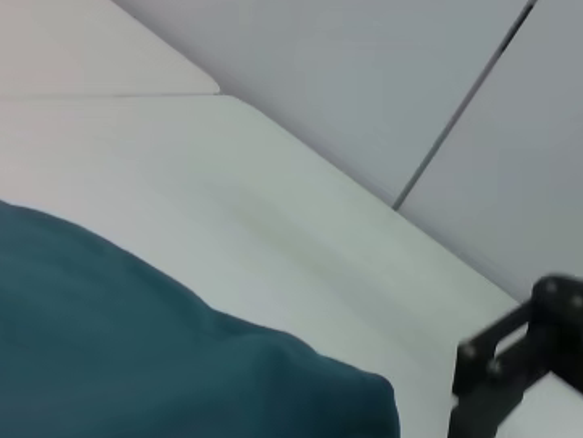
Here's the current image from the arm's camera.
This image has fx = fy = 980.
Operator: How far does the surface at (438, 286) lie from the point of view of this shot?
Robot: The surface at (438, 286) sits about 74.0 centimeters away.
Operator: Can you tell how far the surface at (67, 194) is from the camera?
Robot: It's about 54.8 centimeters away.
Operator: Guess how far the surface at (268, 374) is from the lens.
Robot: Somewhere near 37.9 centimeters.
Operator: Work out how far the surface at (67, 194) is from the surface at (438, 286).
Robot: They're about 31.0 centimeters apart.
Operator: The surface at (265, 115) vs the surface at (441, 393), which is nearer the lens?
Robot: The surface at (441, 393) is closer.
Operator: Distance of the surface at (433, 193) from the lens?
Robot: Roughly 84.0 centimeters.
